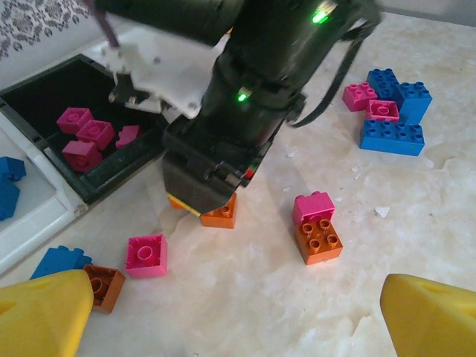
Which side of the orange lego near (222, 217), left or right in the image, would need padding to protect it from a sideways knock against the orange-brown lego near (317, 241)?
(a) right (b) left
Answer: a
Mirror the photo across its vertical centre line. From the orange lego near (222, 217), which way is the pink brick near (146, 259) now, right or left?
(a) right (b) left
Answer: a
From the camera's view, does putting your hand on the left side of the pink brick near (146, 259) and pushing move the pink brick near (146, 259) toward the orange-brown lego near (317, 241)?
(a) yes (b) no
Answer: a
